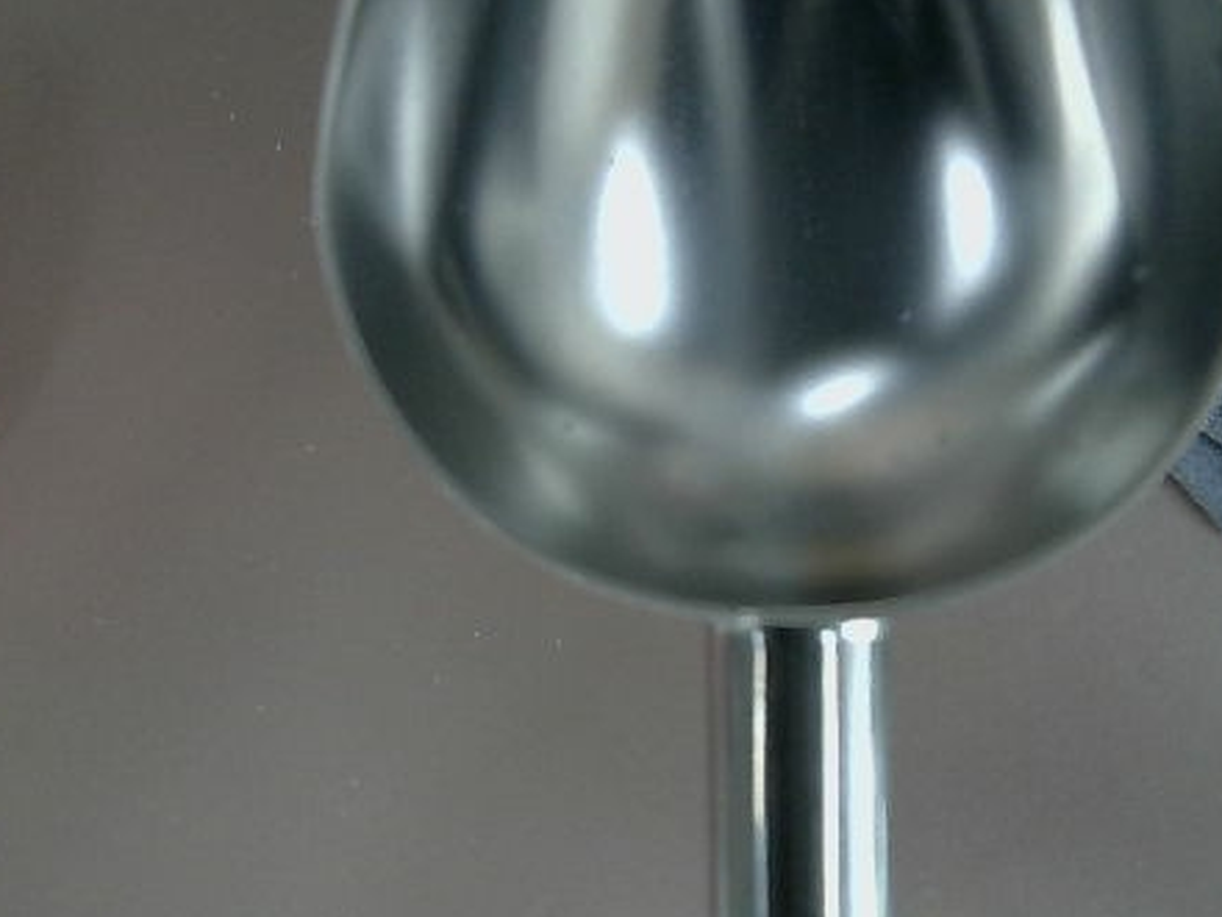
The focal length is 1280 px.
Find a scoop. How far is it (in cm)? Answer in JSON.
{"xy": [787, 193], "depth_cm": 13.1}
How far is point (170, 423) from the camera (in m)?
0.340
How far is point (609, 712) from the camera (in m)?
0.373
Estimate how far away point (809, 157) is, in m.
0.131
